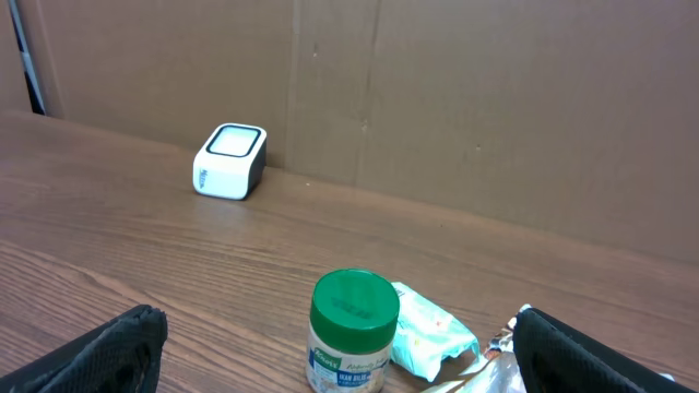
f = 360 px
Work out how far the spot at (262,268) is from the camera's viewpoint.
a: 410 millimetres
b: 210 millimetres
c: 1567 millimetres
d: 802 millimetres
a
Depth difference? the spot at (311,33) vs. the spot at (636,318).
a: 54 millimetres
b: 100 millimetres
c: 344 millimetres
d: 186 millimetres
d
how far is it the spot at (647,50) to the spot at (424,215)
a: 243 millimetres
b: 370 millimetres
b
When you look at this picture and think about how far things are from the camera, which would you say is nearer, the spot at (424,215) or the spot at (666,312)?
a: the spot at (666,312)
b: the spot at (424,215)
a
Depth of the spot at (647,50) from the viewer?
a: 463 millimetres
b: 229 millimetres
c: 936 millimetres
a
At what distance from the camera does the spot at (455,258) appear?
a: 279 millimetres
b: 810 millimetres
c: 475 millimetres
c
